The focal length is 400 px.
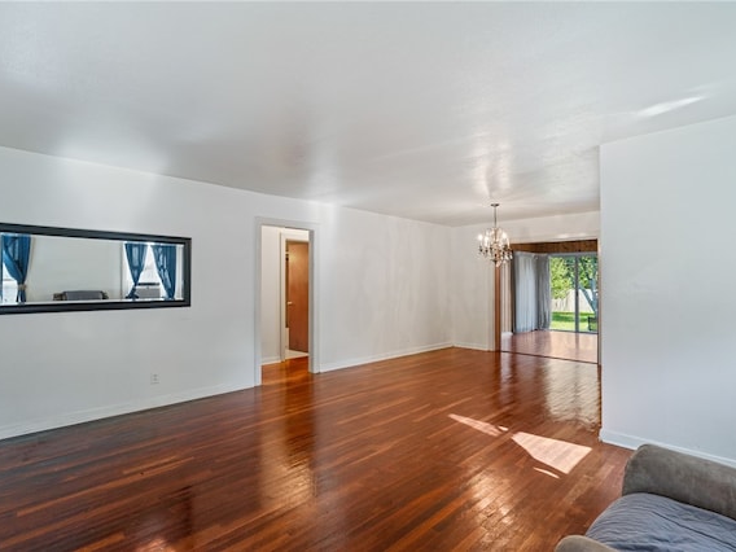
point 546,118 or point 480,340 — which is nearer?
point 546,118

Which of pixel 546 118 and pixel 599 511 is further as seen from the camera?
pixel 546 118

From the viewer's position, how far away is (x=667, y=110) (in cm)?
277

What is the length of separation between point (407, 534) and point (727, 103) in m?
3.45

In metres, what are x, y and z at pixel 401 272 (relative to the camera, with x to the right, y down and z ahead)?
(0.62, -0.06, 7.46)

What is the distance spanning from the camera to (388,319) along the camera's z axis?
7188 millimetres

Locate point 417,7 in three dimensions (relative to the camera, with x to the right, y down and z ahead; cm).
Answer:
(22, -117, 173)

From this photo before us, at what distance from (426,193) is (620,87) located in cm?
308

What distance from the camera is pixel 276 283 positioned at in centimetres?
705

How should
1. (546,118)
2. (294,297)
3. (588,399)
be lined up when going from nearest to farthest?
1. (546,118)
2. (588,399)
3. (294,297)

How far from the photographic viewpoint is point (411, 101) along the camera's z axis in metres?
2.66

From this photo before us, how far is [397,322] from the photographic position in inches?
290

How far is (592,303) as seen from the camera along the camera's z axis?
11.3 meters

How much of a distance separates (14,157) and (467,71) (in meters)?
4.02

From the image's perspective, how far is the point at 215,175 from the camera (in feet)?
14.9

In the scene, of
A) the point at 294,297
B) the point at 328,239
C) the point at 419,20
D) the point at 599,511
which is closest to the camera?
the point at 419,20

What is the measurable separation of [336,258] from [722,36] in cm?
506

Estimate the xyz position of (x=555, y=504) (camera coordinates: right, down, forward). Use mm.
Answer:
(1159, 1413, 2435)

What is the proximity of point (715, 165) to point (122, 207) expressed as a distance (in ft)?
17.7

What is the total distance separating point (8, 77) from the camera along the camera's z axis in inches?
93.6

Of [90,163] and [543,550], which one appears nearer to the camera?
[543,550]

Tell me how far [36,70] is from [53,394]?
2987 millimetres

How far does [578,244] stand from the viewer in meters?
10.3
